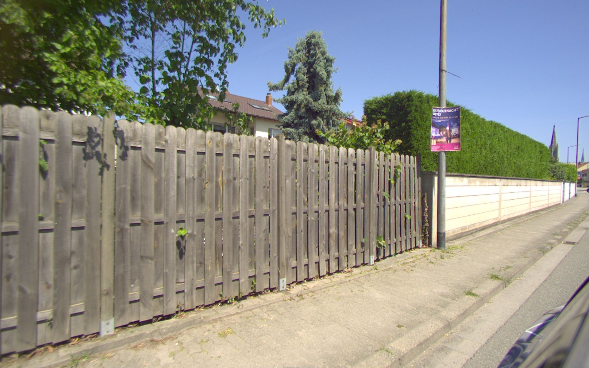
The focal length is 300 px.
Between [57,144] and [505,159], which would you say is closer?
[57,144]

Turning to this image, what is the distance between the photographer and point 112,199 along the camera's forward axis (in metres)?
2.68

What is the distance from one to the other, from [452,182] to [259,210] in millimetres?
5434

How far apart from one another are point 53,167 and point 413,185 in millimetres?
5801

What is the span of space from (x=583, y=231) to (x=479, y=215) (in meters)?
4.12

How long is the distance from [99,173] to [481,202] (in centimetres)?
917

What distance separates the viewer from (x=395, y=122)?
8.21 m

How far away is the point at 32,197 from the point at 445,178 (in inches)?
278

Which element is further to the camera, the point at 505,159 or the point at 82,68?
the point at 505,159

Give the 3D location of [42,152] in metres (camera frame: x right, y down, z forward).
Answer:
(-1.94, -0.21, 2.39)

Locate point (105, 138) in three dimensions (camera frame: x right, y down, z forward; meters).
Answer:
(-1.60, -0.35, 2.64)

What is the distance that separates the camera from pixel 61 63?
2753mm

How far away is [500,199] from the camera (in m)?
9.85

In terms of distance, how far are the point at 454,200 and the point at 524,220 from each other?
19.2 feet

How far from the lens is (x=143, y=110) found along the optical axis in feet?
10.4

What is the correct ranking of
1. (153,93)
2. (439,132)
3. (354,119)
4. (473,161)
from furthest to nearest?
(473,161) > (439,132) > (354,119) > (153,93)

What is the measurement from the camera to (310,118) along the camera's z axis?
76.0 ft

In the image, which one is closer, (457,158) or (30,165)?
(30,165)

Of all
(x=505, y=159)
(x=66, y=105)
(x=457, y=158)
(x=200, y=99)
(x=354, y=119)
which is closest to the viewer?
(x=66, y=105)

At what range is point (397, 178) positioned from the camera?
5741mm

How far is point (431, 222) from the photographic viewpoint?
21.1 ft

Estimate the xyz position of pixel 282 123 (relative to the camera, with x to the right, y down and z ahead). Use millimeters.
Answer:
(-585, -4236, 23633)

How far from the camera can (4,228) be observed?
2.24 metres
